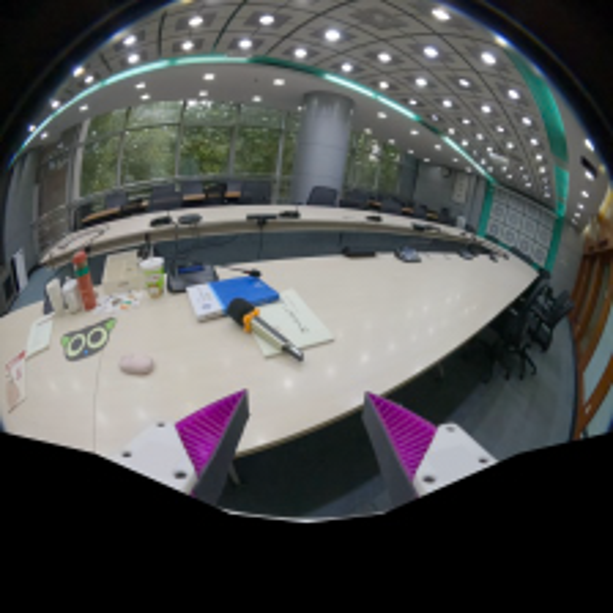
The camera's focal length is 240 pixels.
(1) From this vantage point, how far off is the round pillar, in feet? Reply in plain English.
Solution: From where the picture was taken, the round pillar is about 11.6 feet away.
